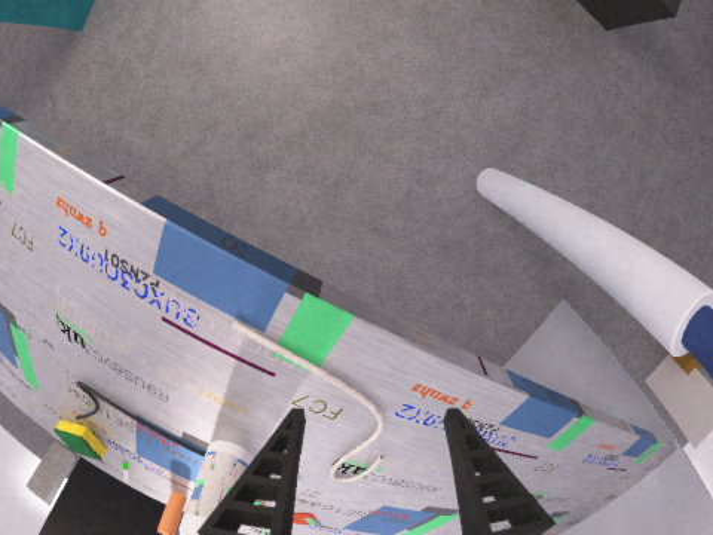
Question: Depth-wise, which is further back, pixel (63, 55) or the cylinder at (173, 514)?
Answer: pixel (63, 55)

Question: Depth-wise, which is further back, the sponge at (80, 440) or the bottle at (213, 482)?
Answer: the sponge

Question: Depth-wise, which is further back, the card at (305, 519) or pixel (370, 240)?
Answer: pixel (370, 240)

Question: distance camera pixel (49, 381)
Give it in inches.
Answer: about 11.7 inches

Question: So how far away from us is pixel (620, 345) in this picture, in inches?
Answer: about 45.3 inches

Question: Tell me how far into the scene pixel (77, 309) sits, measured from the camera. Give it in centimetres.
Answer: about 23.6 centimetres

